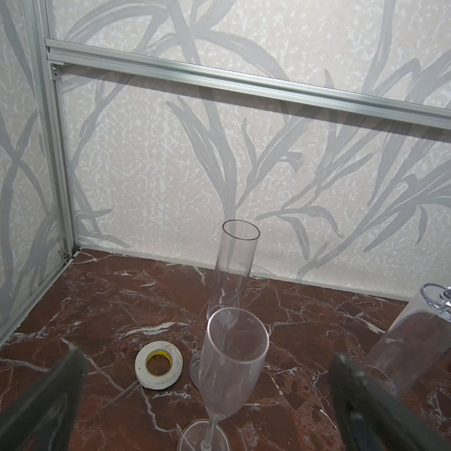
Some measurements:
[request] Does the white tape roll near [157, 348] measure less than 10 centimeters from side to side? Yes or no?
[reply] yes
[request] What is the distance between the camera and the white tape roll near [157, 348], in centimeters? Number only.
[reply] 41.5
